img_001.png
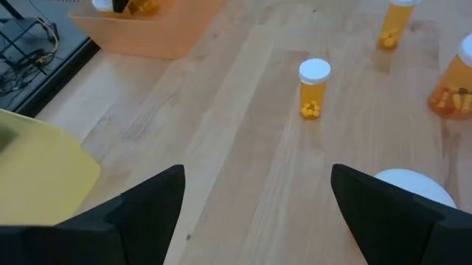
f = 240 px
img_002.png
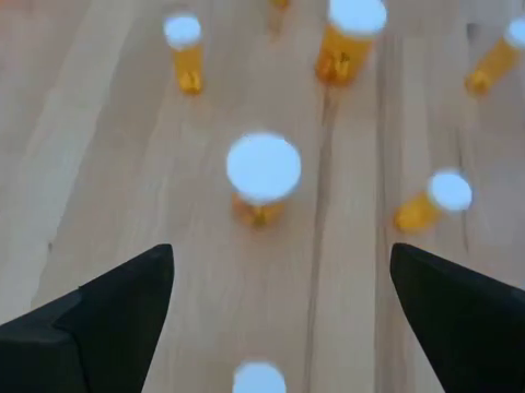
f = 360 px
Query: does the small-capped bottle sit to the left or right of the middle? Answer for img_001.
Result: Right.
